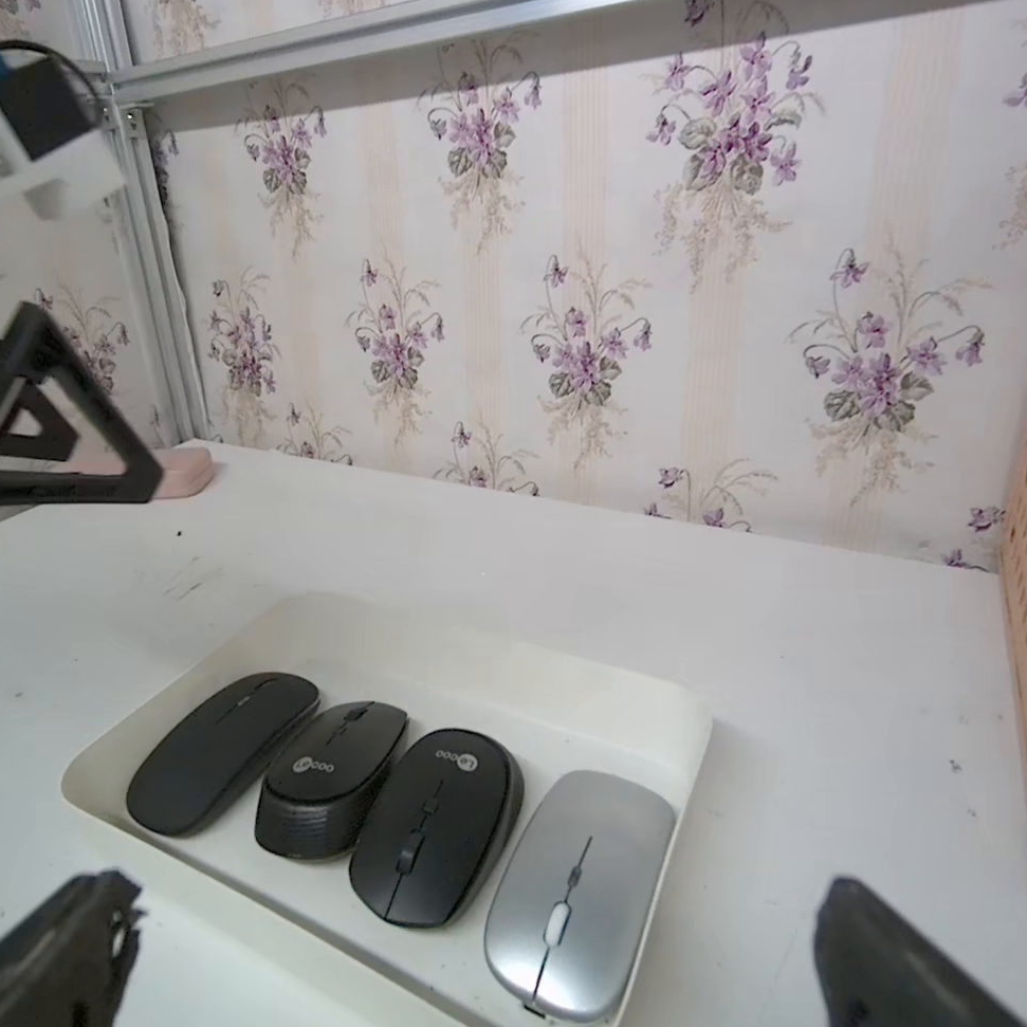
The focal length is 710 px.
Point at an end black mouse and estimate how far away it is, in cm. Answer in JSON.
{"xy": [213, 753], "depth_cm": 37.3}
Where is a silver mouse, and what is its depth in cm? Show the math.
Location: (572, 898)
Edge pixels: (539, 1010), (610, 775)
Size in the image = √((610 - 539)² + (1010 - 775)²) = 245 px
Physical size ≈ 9.8 cm
Distance = focal length × physical size / size in the image = 710 × 9.8 / 245 = 28.4 cm
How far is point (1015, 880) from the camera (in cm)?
29.3
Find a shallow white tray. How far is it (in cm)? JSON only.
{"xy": [572, 713], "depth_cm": 38.8}
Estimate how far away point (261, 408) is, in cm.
87.2
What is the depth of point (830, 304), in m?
0.527
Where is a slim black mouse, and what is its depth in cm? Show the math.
Location: (445, 810)
Edge pixels: (387, 921), (487, 737)
Size in the image = √((487 - 387)² + (921 - 737)²) = 209 px
Physical size ≈ 8.9 cm
Distance = focal length × physical size / size in the image = 710 × 8.9 / 209 = 30.2 cm
